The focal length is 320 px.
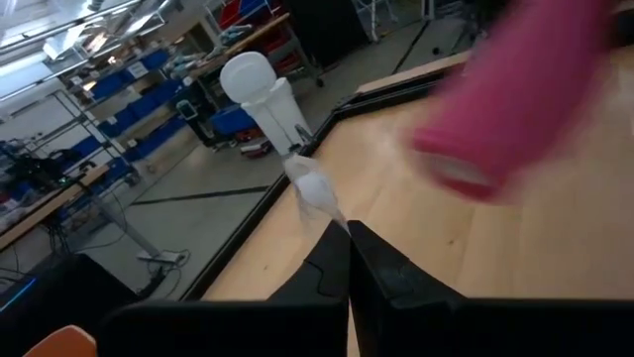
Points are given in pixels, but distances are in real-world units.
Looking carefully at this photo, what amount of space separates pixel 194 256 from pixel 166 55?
4150 mm

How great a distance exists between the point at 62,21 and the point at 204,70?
2840 millimetres

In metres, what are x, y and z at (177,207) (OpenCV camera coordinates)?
(-1.457, 0.272, 3.299)

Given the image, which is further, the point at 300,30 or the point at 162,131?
the point at 162,131

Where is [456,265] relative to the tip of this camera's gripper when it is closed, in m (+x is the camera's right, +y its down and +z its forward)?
(0.118, 0.059, 0.188)

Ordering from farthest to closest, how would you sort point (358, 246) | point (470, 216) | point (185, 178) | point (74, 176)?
point (185, 178) → point (74, 176) → point (470, 216) → point (358, 246)

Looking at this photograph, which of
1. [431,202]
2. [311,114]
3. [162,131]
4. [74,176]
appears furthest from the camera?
[162,131]

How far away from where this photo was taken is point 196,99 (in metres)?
3.714

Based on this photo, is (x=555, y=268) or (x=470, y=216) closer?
(x=555, y=268)

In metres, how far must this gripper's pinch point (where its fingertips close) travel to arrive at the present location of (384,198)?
0.330

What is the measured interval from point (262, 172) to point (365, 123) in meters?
2.345

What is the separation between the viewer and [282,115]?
9.109ft

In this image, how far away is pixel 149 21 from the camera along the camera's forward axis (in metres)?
5.113

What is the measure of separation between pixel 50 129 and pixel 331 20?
4117mm

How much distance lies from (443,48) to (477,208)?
124.13 inches

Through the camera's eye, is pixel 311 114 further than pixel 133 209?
No

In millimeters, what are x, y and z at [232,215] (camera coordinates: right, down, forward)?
(-681, 269, 2520)

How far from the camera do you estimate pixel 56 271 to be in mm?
1668

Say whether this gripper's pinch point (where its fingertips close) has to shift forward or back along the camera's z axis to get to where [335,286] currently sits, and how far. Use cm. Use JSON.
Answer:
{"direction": "back", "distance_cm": 4.6}

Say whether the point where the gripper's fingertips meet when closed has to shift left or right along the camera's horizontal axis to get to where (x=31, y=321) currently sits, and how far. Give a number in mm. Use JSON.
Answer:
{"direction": "left", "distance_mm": 1393}

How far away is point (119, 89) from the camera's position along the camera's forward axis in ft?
15.953

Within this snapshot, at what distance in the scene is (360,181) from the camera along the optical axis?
495 millimetres

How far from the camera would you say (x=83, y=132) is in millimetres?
4593

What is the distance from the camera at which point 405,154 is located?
19.36 inches

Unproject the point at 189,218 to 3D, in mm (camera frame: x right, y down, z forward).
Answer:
(-1168, 337, 2890)

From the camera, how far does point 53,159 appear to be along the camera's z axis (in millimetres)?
2156

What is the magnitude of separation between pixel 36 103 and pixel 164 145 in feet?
5.387
